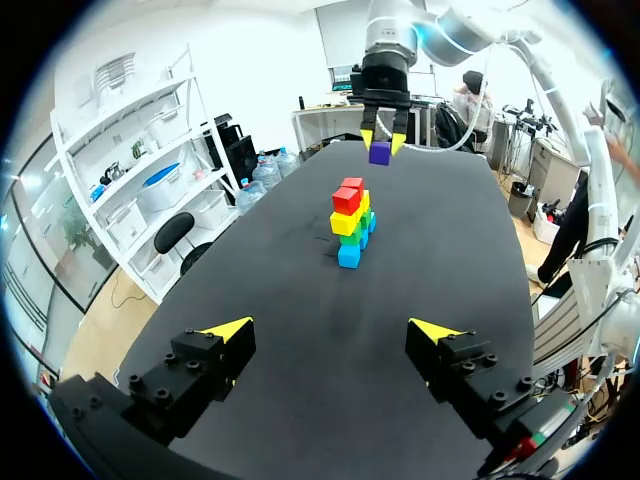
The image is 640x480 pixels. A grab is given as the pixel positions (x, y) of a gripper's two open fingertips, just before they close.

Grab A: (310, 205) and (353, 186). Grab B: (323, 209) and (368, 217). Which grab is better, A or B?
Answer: B

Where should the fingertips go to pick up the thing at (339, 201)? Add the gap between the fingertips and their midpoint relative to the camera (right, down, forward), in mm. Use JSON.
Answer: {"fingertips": [[327, 218], [370, 195]], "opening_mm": 90, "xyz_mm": [33, -62, 334]}

